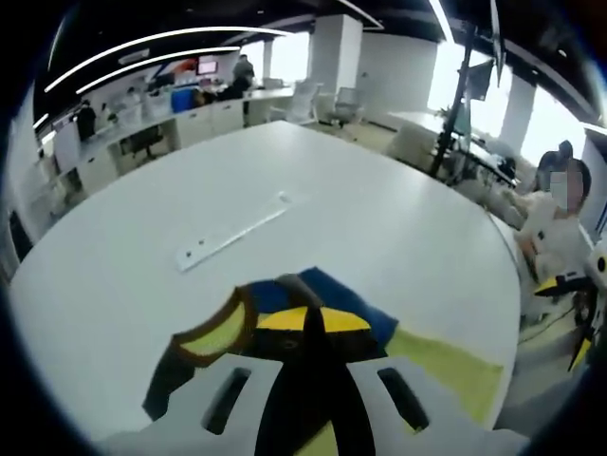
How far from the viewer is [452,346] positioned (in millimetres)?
201

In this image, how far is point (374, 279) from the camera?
0.298 m

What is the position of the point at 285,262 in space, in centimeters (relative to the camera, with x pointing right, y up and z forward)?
(-4.2, -6.1, 31.2)

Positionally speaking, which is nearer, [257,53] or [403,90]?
[403,90]

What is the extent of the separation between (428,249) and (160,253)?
0.516 metres

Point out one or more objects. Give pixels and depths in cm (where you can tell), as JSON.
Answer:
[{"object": "yellow-green cloth", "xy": [447, 365], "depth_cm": 18.1}, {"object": "thin white strip", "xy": [228, 237], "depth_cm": 34.1}, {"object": "person", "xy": [559, 209]}, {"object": "collar", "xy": [213, 332], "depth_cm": 20.9}]

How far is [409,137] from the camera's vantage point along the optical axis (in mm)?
1891

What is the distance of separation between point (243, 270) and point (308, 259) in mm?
106

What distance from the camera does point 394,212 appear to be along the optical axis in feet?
1.439

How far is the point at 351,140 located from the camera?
10.589 feet

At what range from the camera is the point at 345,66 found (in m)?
3.130

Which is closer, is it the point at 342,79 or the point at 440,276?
the point at 440,276

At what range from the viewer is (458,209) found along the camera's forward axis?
48.1 centimetres

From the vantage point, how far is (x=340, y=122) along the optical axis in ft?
10.618

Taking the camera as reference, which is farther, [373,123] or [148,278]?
[373,123]

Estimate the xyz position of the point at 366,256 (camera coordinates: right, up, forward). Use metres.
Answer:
(0.094, -0.057, 0.333)

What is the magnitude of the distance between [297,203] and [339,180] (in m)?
0.153

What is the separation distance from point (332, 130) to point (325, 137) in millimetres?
3104
